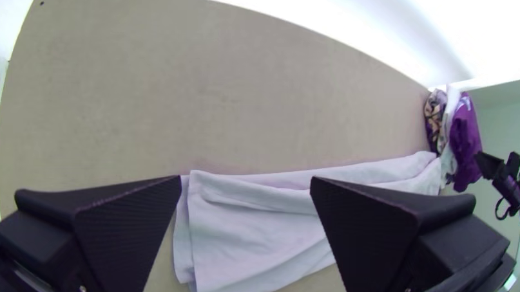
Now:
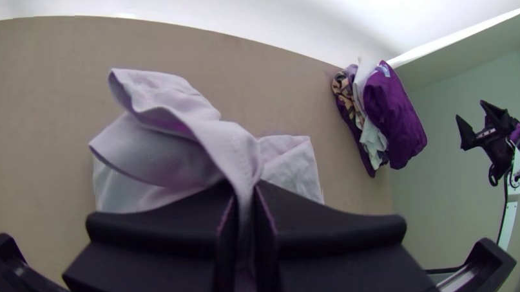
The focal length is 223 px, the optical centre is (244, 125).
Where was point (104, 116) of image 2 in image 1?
[266, 128]
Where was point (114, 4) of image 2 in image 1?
out of view
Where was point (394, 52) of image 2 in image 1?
[466, 75]
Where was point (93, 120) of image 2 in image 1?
[254, 132]
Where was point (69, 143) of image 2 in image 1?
[225, 156]
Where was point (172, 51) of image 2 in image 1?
[322, 63]
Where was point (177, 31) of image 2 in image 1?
[324, 41]
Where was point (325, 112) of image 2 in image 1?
[418, 133]
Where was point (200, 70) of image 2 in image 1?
[344, 87]
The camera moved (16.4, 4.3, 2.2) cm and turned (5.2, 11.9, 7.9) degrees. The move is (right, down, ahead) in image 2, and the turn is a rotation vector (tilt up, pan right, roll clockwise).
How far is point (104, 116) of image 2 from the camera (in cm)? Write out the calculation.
Match in image 1: (266, 128)
Lens distortion: too large to triangulate
Estimated depth ≈ 26.3 cm
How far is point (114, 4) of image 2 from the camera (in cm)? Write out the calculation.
Match in image 1: out of view, so can't triangulate
Estimated depth ≈ 34.4 cm
